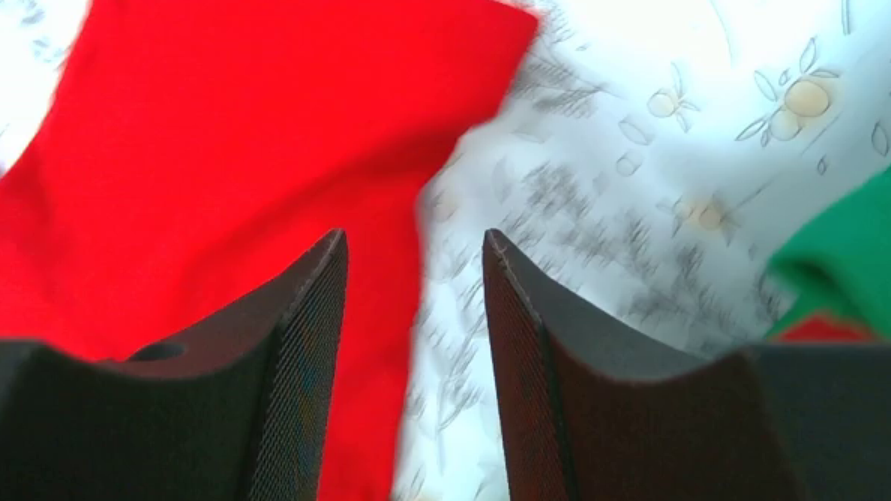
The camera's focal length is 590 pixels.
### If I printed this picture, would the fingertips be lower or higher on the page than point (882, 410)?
Higher.

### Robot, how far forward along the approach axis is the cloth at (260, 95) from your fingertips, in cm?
7.7 centimetres.

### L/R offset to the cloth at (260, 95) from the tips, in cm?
Left: 5.7 centimetres.

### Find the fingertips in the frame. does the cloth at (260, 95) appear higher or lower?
Higher.

